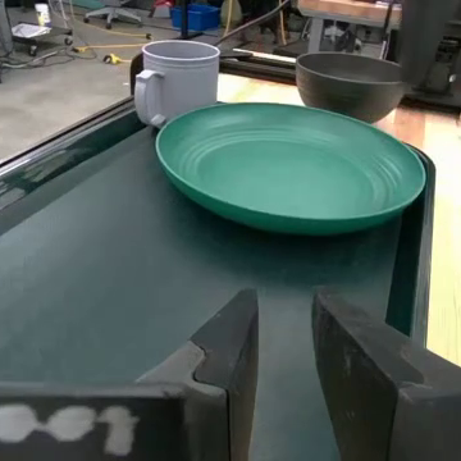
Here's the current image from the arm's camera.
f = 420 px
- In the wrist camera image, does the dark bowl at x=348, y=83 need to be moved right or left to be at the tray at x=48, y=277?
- left
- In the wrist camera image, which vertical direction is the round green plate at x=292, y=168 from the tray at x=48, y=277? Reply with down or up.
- up
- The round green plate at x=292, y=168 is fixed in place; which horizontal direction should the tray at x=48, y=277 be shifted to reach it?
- right
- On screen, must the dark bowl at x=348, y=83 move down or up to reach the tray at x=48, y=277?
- down
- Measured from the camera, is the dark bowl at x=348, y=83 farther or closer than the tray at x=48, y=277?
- farther
